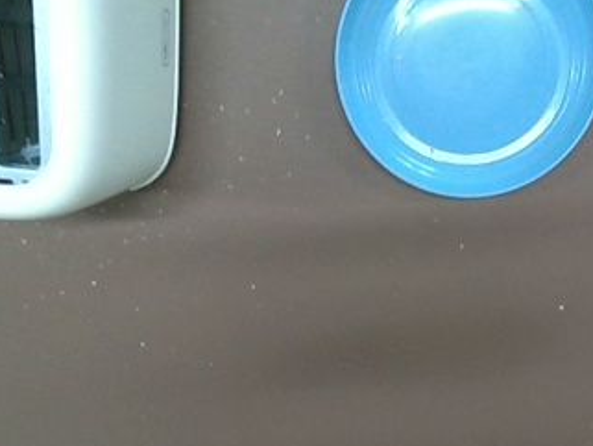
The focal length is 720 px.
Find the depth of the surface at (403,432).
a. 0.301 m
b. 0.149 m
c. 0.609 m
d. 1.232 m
c
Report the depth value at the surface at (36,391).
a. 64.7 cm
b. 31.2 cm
a
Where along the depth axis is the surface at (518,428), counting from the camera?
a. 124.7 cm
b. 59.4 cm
b
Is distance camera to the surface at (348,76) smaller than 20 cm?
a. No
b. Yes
a
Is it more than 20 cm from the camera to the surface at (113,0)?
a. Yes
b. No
a
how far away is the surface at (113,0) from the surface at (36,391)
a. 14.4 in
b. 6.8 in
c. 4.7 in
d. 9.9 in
a
